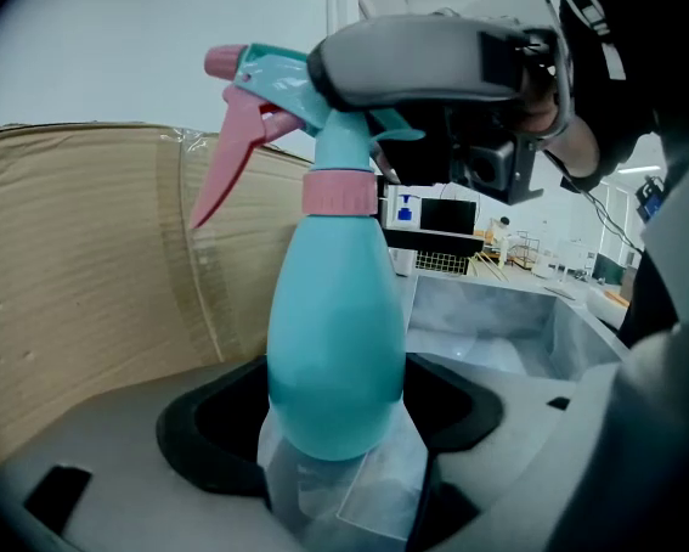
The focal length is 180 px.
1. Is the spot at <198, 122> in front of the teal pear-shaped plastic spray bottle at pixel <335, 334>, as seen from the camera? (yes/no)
No
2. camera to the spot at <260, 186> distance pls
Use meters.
0.162 meters
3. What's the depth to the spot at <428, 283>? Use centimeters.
40.0 centimeters
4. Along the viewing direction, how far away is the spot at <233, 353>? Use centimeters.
15.9 centimeters
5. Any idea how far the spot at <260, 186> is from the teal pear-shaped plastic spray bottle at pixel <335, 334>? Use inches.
6.8 inches
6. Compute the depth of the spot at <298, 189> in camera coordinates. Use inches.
8.5 inches
